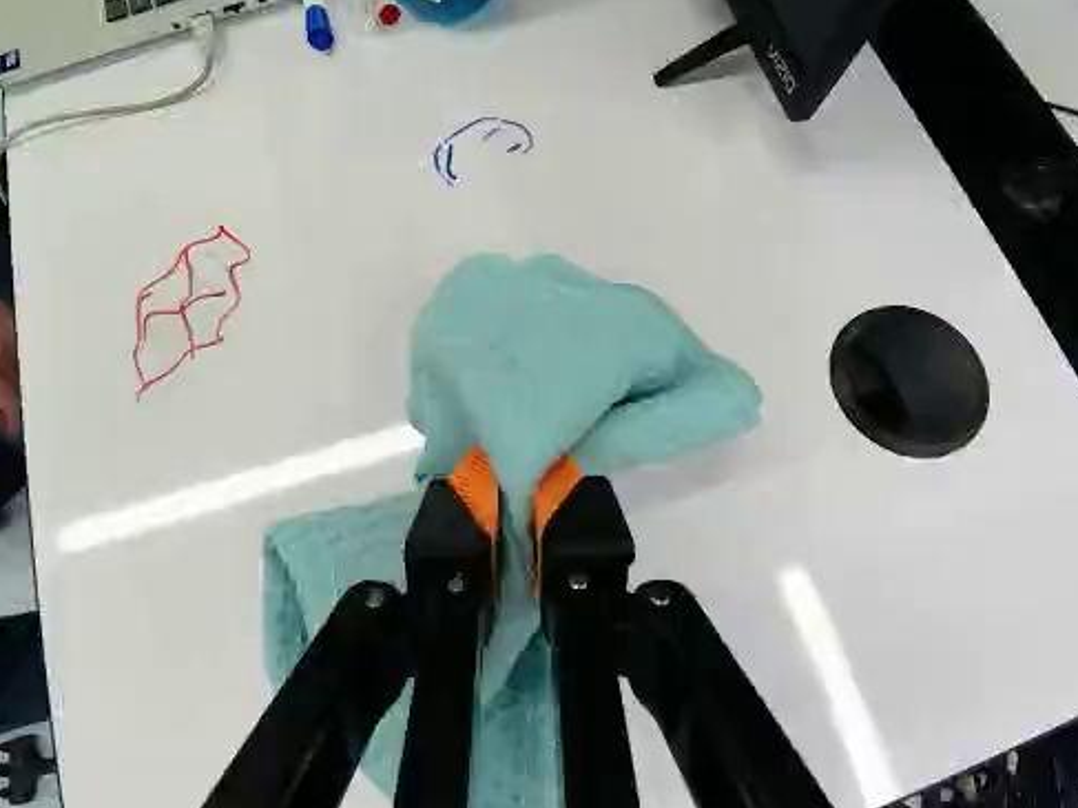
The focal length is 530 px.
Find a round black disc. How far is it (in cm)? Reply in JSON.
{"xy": [908, 384], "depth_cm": 30.3}
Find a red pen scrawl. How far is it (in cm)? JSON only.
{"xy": [184, 306], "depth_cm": 32.9}
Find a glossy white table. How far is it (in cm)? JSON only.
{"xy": [749, 583], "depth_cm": 27.7}
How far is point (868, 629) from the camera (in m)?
0.270
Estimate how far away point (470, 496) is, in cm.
13.3
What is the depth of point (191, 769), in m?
0.259
